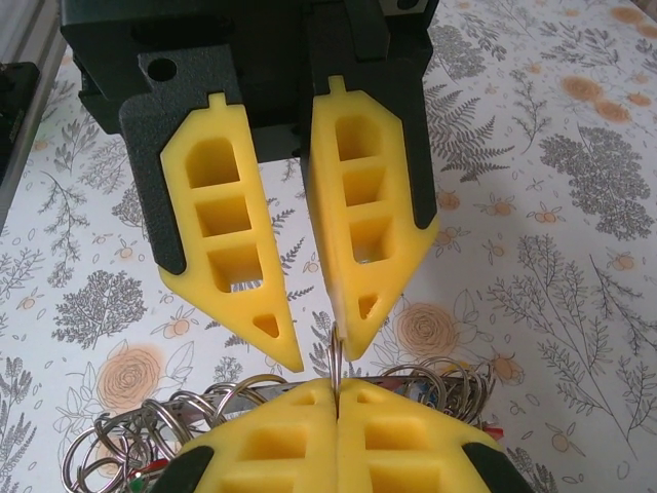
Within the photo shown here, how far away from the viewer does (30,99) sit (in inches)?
16.06

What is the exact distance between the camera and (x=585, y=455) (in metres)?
0.227

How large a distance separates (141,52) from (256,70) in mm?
28

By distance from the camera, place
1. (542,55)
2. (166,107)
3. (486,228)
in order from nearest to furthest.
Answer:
(166,107) → (486,228) → (542,55)

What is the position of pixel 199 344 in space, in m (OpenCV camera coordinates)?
(-0.087, 0.065, 0.265)

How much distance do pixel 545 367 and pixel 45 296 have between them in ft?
1.138

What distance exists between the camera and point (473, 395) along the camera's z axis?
0.230 m

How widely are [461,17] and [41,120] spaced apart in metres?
0.486

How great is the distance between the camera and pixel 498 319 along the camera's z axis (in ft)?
0.897

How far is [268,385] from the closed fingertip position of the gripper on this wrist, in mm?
163

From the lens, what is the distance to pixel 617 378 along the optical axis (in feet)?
0.824

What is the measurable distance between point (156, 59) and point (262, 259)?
0.051 meters

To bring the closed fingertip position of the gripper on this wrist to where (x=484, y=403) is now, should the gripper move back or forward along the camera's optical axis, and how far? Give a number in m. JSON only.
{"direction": "forward", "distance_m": 0.140}

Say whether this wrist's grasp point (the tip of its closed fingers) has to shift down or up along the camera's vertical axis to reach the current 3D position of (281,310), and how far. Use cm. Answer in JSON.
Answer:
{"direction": "up", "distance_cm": 2.1}

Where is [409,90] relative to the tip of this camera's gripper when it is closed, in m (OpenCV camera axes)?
(0.017, -0.072, 0.001)

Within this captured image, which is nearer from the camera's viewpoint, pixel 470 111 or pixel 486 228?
pixel 486 228

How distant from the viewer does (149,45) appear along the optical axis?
0.300 feet

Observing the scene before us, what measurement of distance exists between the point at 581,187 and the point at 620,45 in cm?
24.8

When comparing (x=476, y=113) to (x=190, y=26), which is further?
(x=476, y=113)

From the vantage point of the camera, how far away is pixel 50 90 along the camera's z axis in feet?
1.368

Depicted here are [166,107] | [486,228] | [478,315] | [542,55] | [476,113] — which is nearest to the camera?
[166,107]

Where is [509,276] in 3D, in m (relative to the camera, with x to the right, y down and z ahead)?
(0.130, 0.022, 0.292)

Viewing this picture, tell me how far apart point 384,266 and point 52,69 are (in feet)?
1.675

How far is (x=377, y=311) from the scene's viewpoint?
0.095 m

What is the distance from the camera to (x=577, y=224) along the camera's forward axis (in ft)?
1.042

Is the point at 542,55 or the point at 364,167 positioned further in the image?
the point at 542,55

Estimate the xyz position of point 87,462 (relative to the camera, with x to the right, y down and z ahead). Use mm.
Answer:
(-139, 124, 226)
